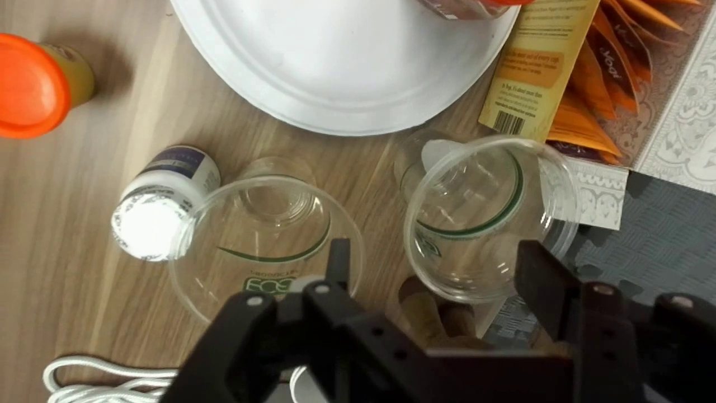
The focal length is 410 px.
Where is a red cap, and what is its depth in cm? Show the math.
Position in the image: (36, 101)
Endpoints: (35, 44), (35, 136)
Size in pixels = 136 - 44 = 92 px
Actual size ~ 4.5 cm
Distance from the camera = focal length * actual size / size in pixels = 410 * 4.5 / 92 = 20.1 cm
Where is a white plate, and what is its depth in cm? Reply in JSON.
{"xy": [351, 66], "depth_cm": 27.5}
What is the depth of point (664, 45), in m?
0.23
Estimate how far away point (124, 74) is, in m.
0.26
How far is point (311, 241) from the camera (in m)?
0.33
